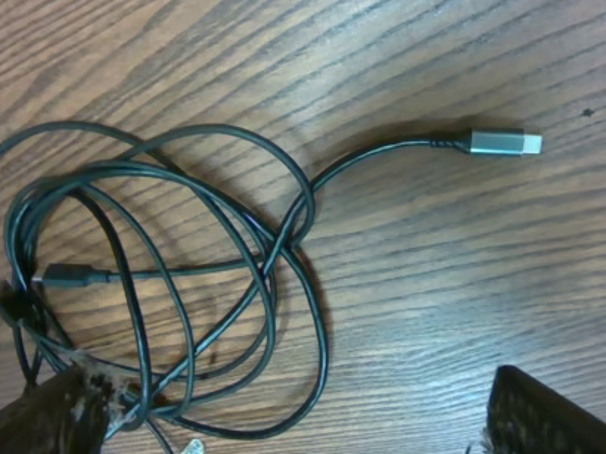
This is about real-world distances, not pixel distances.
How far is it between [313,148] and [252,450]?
0.596 feet

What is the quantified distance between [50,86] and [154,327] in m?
0.138

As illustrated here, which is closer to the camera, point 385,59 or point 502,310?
point 385,59

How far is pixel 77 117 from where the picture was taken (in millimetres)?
239

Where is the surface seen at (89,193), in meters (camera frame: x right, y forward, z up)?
(-0.112, 0.250, 0.017)

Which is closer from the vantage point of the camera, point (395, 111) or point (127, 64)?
point (395, 111)

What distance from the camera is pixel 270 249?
9.02 inches

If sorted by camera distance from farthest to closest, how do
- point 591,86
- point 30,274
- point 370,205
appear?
point 30,274
point 370,205
point 591,86

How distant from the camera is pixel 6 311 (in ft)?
0.904

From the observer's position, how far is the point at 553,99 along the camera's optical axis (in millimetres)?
185

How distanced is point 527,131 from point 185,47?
0.499 feet

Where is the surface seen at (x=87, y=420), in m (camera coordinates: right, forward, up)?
(-0.037, 0.084, -0.033)

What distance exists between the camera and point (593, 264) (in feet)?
0.661

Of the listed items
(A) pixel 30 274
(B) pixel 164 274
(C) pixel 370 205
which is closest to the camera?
(C) pixel 370 205

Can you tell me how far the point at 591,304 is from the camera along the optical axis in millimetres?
207

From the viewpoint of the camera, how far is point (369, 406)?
0.252 meters

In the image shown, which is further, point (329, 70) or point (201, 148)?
point (201, 148)

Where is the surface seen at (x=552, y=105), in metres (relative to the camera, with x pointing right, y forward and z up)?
(0.098, 0.186, 0.048)

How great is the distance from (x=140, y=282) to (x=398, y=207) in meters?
0.145

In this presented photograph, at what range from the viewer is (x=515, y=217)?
20.3cm

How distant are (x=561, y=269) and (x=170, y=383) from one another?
21.5 centimetres

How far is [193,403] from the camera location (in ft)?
0.904
